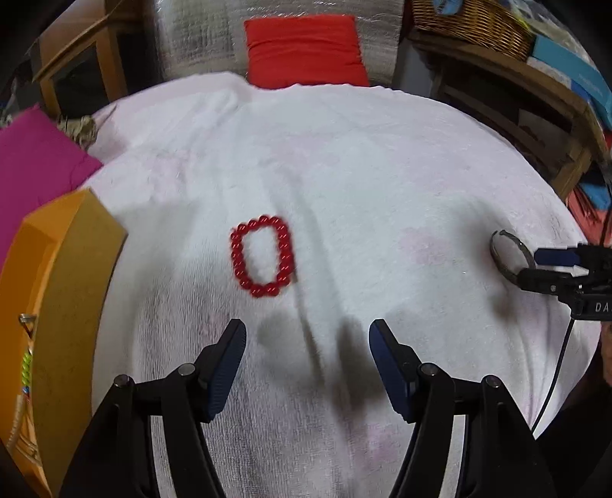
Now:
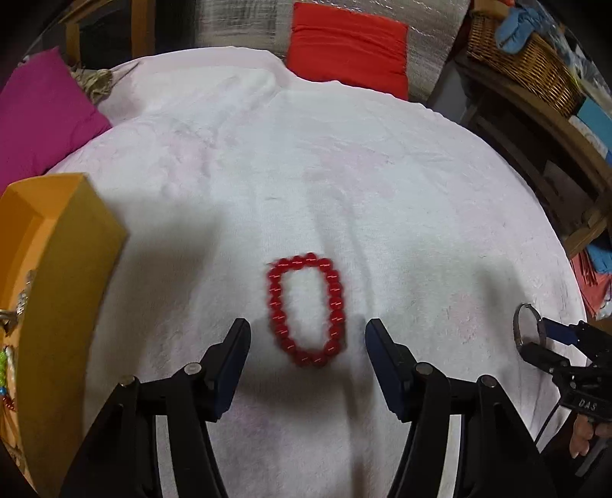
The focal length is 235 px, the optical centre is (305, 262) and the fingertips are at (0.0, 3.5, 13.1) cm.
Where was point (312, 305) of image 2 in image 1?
[267, 253]
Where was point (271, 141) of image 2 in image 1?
[233, 146]
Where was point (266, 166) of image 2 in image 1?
[229, 165]
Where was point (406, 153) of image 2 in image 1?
[354, 127]
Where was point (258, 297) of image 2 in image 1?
[224, 255]
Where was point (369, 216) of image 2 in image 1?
[316, 181]
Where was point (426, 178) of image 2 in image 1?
[374, 143]
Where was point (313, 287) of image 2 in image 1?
[267, 239]
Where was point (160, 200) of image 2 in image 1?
[149, 207]
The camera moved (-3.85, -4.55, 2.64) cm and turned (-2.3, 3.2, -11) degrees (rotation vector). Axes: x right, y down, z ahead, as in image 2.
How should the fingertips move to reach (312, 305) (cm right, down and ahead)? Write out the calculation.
Match in image 1: (267, 253)
Lens distortion: small
Without the rotation = (267, 253) rotated by (2.3, -3.2, 11) degrees = (257, 235)
Parallax in y = 235 - 305 = -70 px
Pixels from centre = 235 - 262 = -27 px
Depth = (focal length × move down - pixels from centre × move ahead) / parallax = (235 × (-4.55) - (-27) × 2.64) / (-70) = (-1069.25 - (-71.28)) / (-70) = -997.97 / (-70) = 14.3 cm
Right of the camera = (x - centre x) × depth / focal length = (312 - 305) × 14.3 / 235 = 0.4 cm
Down from the camera = (y - centre y) × depth / focal length = (305 - 262) × 14.3 / 235 = 2.6 cm
Offset = (right, down, depth) - fingertips = (0.4, 2.6, 14.3) - (0.0, 3.5, 13.1) = (0.4, -0.9, 1.2) cm
Is that point where the fingertips would close? maybe
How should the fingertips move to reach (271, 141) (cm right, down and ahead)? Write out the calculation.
Match in image 1: (233, 146)
Lens distortion: too large to triangulate
Estimated depth ≈ 22.4 cm
Right of the camera ≈ -3.6 cm
Down from the camera ≈ -12.8 cm
Offset = (right, down, depth) - fingertips = (-3.6, -12.8, 22.4) - (0.0, 3.5, 13.1) = (-3.6, -16.3, 9.3) cm
Is that point where the fingertips would close? no
